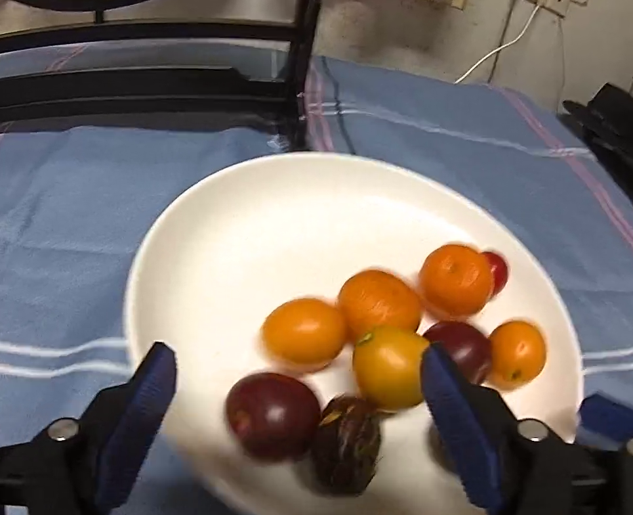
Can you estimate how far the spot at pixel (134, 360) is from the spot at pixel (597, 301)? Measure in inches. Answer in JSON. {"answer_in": 13.5}
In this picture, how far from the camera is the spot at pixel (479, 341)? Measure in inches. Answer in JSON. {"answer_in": 7.1}
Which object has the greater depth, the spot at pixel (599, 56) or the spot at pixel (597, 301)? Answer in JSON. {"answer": "spot at pixel (599, 56)"}
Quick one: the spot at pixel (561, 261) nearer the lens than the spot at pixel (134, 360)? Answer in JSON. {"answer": false}
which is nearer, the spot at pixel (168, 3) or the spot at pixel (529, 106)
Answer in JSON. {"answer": "spot at pixel (529, 106)"}
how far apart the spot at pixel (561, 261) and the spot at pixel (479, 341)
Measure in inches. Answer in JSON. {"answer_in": 7.7}
